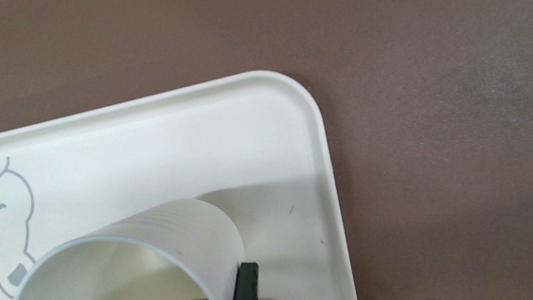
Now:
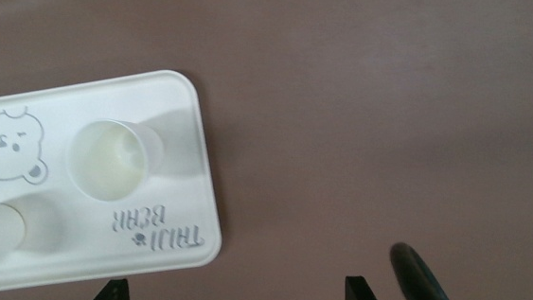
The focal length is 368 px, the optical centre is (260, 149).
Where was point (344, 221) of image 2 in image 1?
out of view
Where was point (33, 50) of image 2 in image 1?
[23, 59]
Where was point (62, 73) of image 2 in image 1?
[69, 95]
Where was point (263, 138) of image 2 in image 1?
[470, 208]
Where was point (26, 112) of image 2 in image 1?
[7, 167]
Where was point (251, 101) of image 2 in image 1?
[438, 128]
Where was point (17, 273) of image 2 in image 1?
out of view
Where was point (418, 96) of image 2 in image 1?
out of view
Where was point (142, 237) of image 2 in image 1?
out of view
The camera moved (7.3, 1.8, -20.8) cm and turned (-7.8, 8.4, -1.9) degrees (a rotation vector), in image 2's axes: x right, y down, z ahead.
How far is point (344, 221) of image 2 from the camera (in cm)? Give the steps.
In image 1: out of view, so can't triangulate
Depth by eye ~ 41.3 cm
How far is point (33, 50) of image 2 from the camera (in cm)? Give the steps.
In image 1: (23, 59)
Lens distortion: small
Corrected for the turn = (23, 59) rotated by (7.8, -8.4, 1.9) degrees = (-72, -21)
Shift in x = -72 - 33 = -105 px
Pixels from centre = -72 - 260 = -332 px
Depth = (focal length * move right - pixels from centre * move ahead) / shift = (368 * 7.3 - (-332) * (-20.8)) / (-105) = (2686.4 - 6905.6) / (-105) = -4219.2 / (-105) = 40.2 cm
